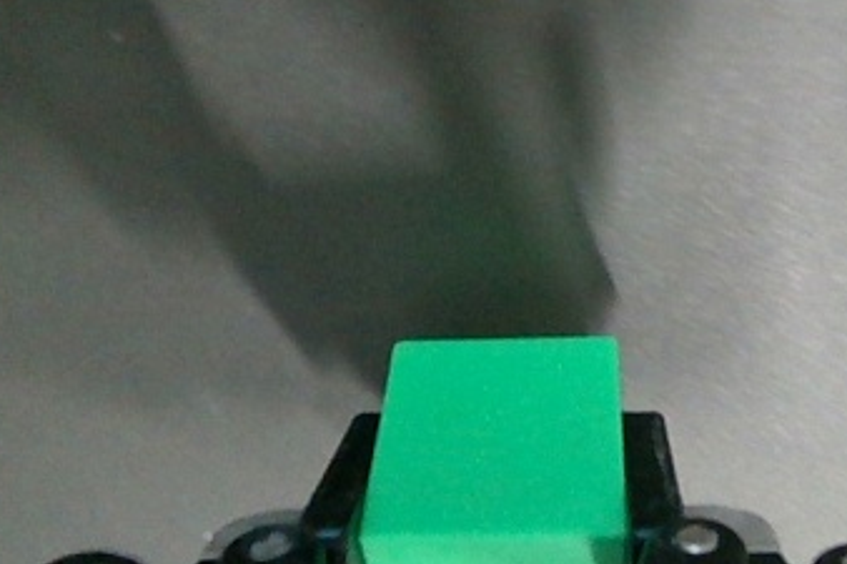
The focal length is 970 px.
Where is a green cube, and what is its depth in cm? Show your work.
Location: (502, 485)
Opposite edges: (361, 507), (626, 502)
Size in pixels = √((626 − 361)² + (507 − 502)²) = 265 px
Actual size ≈ 3.5 cm
Distance = focal length × actual size ÷ size in pixels = 970 × 3.5 ÷ 265 = 12.8 cm
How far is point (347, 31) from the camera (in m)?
0.122
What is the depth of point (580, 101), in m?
0.131
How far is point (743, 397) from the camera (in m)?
0.169
